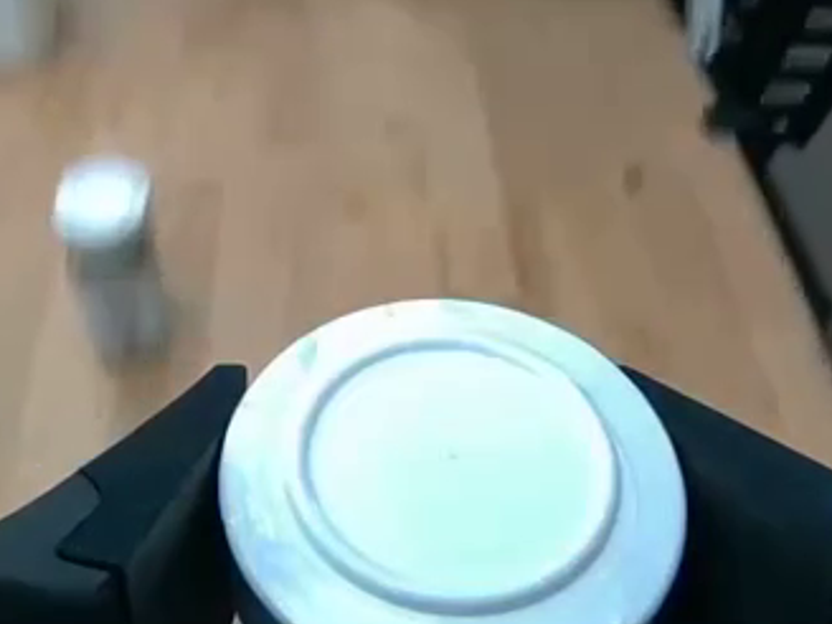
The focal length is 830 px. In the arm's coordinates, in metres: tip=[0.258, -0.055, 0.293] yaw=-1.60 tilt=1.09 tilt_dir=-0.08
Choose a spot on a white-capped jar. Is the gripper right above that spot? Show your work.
White-capped jar: pixel (419, 493)
Going straight down, the gripper lands at: (419, 418)
Gap right in the image: about -0.005 m
Gap up in the image: about -0.024 m
Image right, in the arm's axes = (cos(yaw), sin(yaw)) = (cos(-1.60), sin(-1.60)) = (-0.029, -1.000)
Image up, in the arm's axes = (-sin(yaw), cos(yaw)) = (1.000, -0.029)
Move = gap right * image right + gap up * image up = -0.005 * (-0.029, -1.000) + (-0.024) * (1.000, -0.029) = (-0.024, 0.006) m
New position = tip + move = (0.258, -0.055) + (-0.024, 0.006) = (0.234, -0.049) m
Distance to move = sqrt((-0.024)^2 + 0.006^2) = 0.025 m
Lined up (within 0.02 m)? 0.025 >= 0.02, so no
